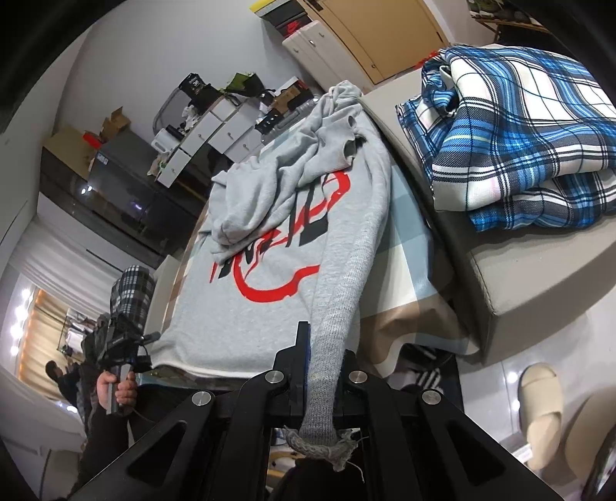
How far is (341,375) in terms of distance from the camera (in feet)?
0.281

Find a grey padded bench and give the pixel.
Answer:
(539, 269)

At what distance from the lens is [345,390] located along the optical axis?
8.0 cm

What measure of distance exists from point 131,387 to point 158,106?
2.437 metres

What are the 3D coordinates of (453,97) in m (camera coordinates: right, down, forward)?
(0.094, -0.116, 0.109)

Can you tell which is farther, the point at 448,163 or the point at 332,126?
the point at 332,126

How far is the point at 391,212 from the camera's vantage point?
24.1 centimetres

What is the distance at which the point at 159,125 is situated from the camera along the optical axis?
1.637 meters

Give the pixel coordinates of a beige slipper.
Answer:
(539, 401)

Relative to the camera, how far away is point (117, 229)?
2.106 meters

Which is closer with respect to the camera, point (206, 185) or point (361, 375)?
point (361, 375)

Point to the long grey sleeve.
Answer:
[346, 278]

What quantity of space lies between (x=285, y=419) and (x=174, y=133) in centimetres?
211.2

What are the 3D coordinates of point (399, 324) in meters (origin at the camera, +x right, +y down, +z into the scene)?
(0.072, 0.047, 0.191)

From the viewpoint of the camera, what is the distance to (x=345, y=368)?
0.089 metres

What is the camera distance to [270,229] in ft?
1.195

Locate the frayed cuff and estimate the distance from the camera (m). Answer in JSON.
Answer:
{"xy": [319, 442], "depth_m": 0.069}

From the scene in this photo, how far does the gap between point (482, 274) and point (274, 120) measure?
4.945 feet

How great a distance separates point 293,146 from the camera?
384 millimetres

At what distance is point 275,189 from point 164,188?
2.087m

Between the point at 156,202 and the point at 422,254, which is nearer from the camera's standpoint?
the point at 422,254
